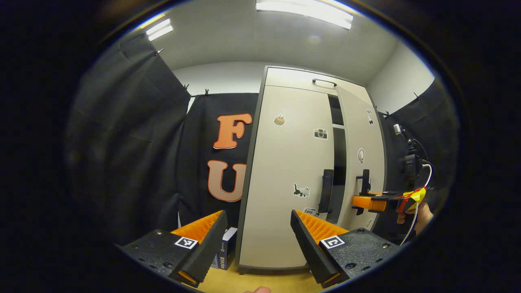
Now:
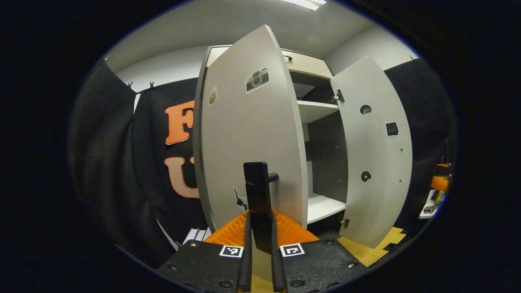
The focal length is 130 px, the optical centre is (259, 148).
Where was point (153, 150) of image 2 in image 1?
[199, 150]
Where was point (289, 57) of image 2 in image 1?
[334, 84]
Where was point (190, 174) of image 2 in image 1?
[229, 179]
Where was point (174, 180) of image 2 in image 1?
[212, 181]
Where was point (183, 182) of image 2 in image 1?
[220, 185]
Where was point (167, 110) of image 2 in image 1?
[219, 118]
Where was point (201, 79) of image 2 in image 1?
[262, 97]
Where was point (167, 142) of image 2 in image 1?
[214, 146]
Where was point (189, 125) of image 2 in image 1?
[239, 136]
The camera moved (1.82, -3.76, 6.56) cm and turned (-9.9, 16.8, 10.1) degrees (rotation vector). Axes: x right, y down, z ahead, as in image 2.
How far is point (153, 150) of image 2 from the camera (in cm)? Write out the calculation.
Same point in image 1: (199, 150)
Lens distortion: too large to triangulate
Depth by eye: about 67.0 cm
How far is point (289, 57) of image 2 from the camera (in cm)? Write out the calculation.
Same point in image 1: (334, 84)
Lens distortion: too large to triangulate
Depth by eye: about 38.5 cm
